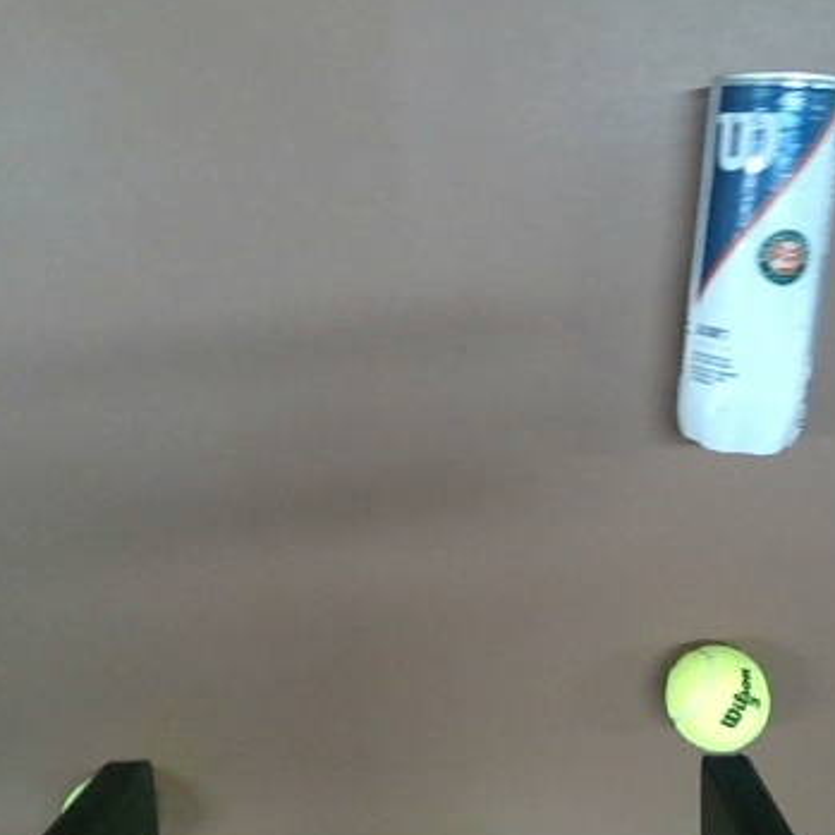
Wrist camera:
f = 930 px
- how far to strafe and how far to raise or lower to aim at the can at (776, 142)
Use cm.
- Translate 16.4 cm to the right and 17.5 cm up.
- Along the approach direction, how far is the can past the fingertips (cm)?
- About 34.4 cm, forward only.
